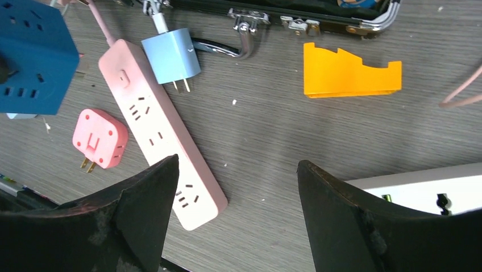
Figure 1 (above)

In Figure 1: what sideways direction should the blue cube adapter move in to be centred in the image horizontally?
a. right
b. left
a
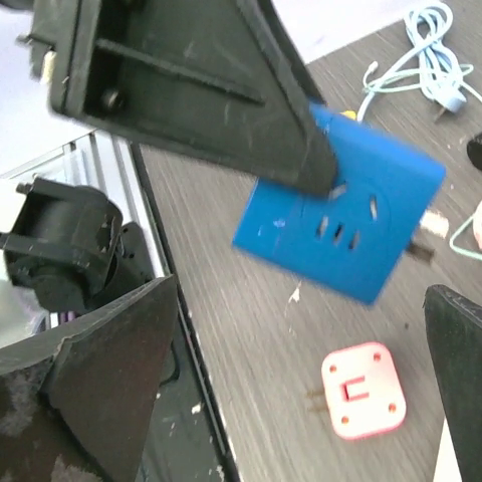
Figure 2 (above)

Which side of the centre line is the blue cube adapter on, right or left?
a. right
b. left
a
